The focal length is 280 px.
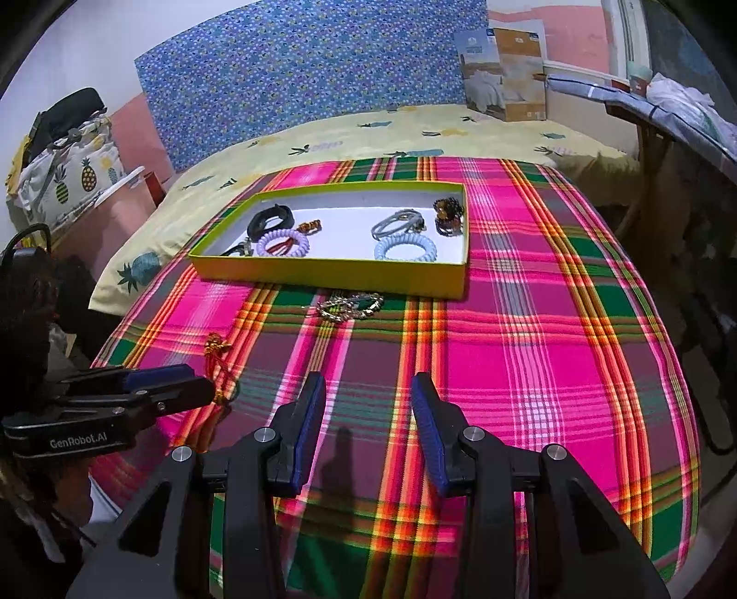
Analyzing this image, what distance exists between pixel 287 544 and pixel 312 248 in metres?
0.252

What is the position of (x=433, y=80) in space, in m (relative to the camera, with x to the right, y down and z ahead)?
(0.372, -1.266, 1.160)

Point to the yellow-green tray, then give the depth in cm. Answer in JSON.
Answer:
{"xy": [322, 276], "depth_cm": 22.2}

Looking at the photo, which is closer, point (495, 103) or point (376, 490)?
point (376, 490)

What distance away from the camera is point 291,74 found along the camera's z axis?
1023 mm

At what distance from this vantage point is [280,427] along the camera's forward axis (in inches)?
3.25

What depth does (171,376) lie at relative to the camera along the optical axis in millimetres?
141

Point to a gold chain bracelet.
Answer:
(350, 306)

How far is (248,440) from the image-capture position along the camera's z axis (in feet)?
0.240

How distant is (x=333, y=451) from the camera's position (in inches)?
5.54

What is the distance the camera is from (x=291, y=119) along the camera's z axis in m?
1.199

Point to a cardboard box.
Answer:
[505, 73]

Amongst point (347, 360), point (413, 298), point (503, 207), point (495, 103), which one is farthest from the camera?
point (495, 103)

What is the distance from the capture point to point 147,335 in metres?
0.233

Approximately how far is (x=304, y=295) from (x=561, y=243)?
25.6 centimetres

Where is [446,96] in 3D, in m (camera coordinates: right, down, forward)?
(0.455, -1.215, 1.241)

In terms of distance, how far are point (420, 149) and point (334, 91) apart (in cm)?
85.2

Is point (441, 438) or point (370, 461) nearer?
point (441, 438)

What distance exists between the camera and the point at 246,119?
1135 millimetres

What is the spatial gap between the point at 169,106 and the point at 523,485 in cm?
178.5
